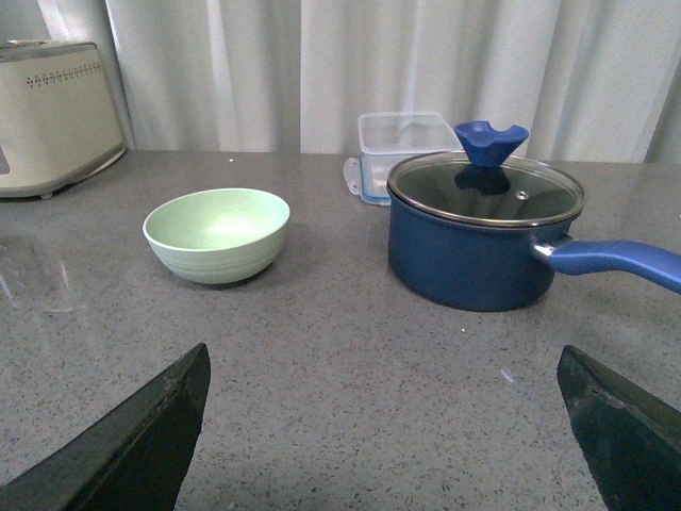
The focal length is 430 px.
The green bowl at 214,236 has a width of 121 mm.
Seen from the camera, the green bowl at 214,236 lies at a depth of 446 mm.
